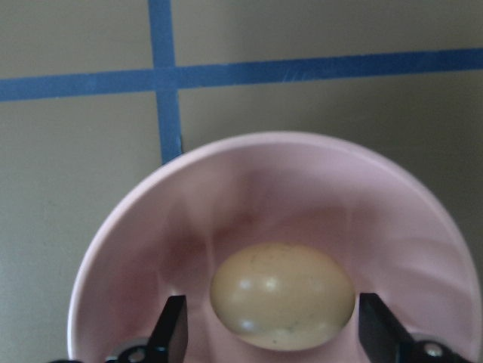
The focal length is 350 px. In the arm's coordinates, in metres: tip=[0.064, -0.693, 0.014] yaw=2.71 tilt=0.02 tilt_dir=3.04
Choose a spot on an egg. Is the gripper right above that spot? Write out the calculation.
Egg: at (282, 295)
Spot straight below the gripper: (270, 308)
Error right in the image ≈ 0.001 m
Error up in the image ≈ 0.018 m
Image right, in the arm's axes = (cos(yaw), sin(yaw)) = (cos(2.71), sin(2.71)) = (-0.908, 0.418)
Image up, in the arm's axes = (-sin(yaw), cos(yaw)) = (-0.418, -0.908)
Move = error right * image right + error up * image up = 0.001 * (-0.908, 0.418) + 0.018 * (-0.418, -0.908) = (-0.008, -0.016) m
New position = tip + move = (0.064, -0.693) + (-0.008, -0.016) = (0.056, -0.709) m
Length of the move = sqrt((-0.008)^2 + (-0.016)^2) = 0.018 m
Lined up (within 0.02 m)? 0.018 < 0.02, so yes
